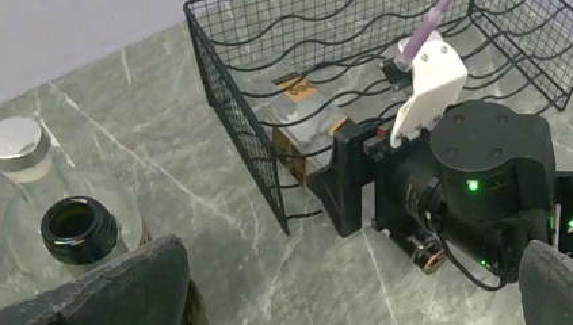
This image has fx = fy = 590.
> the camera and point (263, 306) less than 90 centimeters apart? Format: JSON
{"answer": true}
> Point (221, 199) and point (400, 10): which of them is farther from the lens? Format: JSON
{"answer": "point (400, 10)"}
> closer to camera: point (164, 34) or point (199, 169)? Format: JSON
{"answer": "point (199, 169)"}
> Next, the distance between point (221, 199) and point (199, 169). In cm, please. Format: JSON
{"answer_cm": 4.6}
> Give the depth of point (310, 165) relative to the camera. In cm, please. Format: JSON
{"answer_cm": 54.6}
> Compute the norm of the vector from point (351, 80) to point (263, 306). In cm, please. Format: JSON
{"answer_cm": 30.3}
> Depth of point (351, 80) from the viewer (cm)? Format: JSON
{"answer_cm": 71.2}
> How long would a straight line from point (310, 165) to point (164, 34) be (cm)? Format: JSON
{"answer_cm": 33.1}
